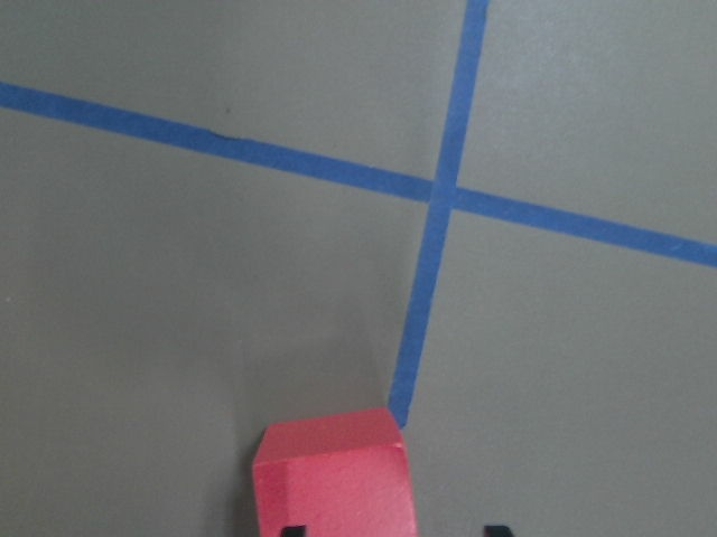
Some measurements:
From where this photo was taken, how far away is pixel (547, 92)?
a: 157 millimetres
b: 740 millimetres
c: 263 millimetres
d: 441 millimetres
c: 263 millimetres
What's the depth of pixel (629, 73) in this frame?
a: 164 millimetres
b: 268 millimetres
b: 268 millimetres
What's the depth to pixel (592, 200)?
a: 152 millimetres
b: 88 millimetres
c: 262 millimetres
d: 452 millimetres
c: 262 millimetres
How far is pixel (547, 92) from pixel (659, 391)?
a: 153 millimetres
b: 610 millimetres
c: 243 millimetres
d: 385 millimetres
a: 153 millimetres
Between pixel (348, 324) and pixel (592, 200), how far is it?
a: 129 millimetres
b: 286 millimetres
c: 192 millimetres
a: 129 millimetres
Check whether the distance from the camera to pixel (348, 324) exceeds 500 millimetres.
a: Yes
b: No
b: No
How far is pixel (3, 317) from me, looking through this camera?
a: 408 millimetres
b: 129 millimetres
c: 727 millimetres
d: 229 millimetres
d: 229 millimetres
